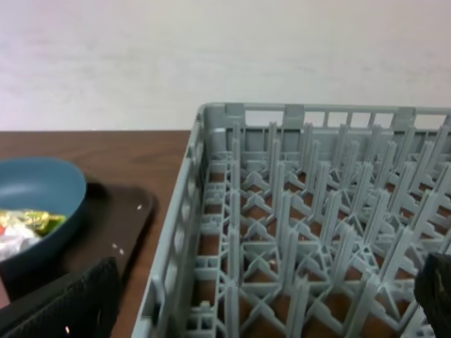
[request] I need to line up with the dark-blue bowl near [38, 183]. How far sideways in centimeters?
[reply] 31.0 centimeters to the left
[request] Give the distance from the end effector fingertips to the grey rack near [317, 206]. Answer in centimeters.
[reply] 30.4 centimeters
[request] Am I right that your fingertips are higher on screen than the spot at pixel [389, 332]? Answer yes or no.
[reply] yes
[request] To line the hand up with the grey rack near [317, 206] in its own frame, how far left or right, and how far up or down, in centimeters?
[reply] 6.5 centimeters to the right, 13.5 centimeters down
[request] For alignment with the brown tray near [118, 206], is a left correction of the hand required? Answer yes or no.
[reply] yes
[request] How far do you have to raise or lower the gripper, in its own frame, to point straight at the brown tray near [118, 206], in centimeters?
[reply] 14.9 centimeters down
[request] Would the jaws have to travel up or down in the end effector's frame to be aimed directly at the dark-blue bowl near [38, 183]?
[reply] down
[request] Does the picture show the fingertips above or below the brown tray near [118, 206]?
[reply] below
